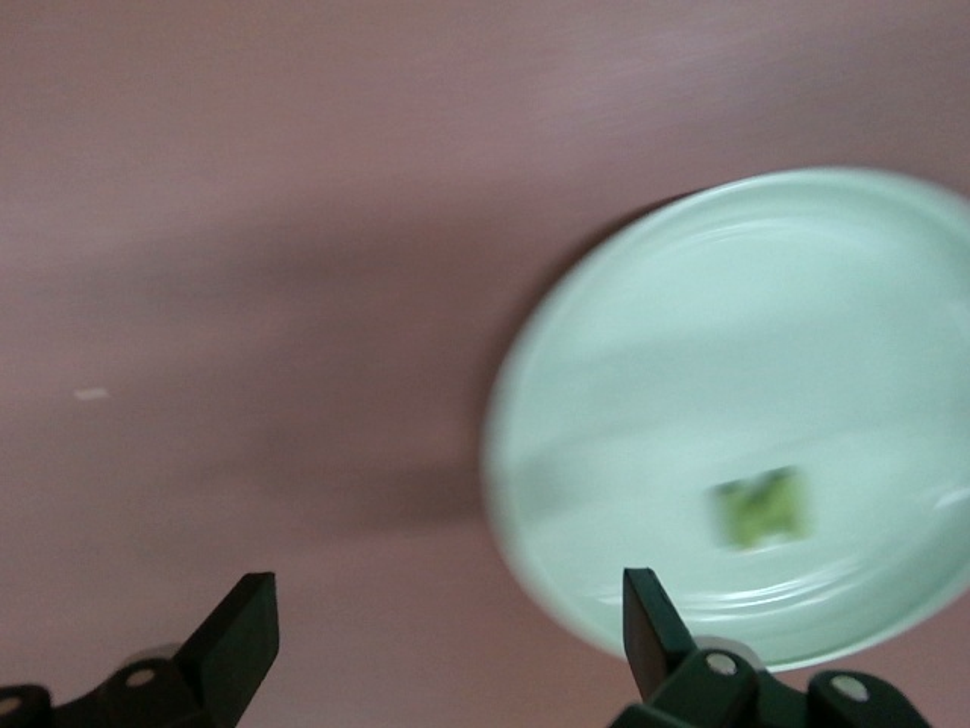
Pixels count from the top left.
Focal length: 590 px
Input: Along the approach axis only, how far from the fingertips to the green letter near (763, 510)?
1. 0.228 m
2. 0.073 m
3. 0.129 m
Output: 2
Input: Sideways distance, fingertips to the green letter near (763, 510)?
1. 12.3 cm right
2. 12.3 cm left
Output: 1
